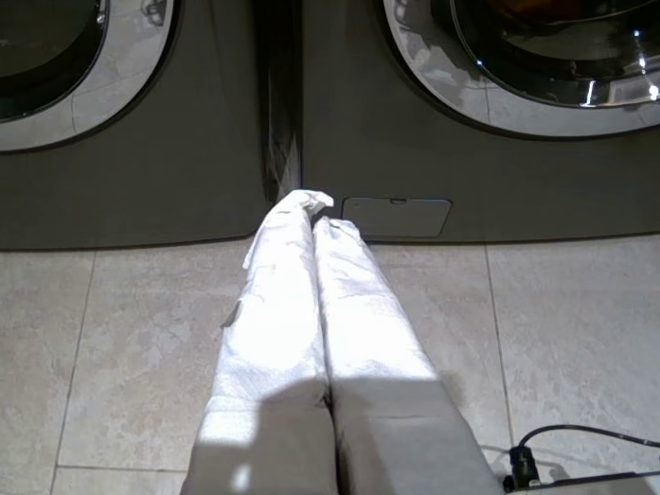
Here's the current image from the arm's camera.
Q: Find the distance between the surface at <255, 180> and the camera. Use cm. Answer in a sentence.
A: By my estimate, the surface at <255, 180> is 95.1 centimetres from the camera.
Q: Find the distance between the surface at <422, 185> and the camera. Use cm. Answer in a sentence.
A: By my estimate, the surface at <422, 185> is 93.0 centimetres from the camera.
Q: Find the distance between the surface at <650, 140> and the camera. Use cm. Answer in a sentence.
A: By my estimate, the surface at <650, 140> is 87.6 centimetres from the camera.
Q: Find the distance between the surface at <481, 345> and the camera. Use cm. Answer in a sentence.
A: By my estimate, the surface at <481, 345> is 101.8 centimetres from the camera.
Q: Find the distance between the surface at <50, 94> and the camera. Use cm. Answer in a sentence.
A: By my estimate, the surface at <50, 94> is 71.7 centimetres from the camera.
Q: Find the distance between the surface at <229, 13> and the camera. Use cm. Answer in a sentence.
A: By my estimate, the surface at <229, 13> is 66.9 centimetres from the camera.
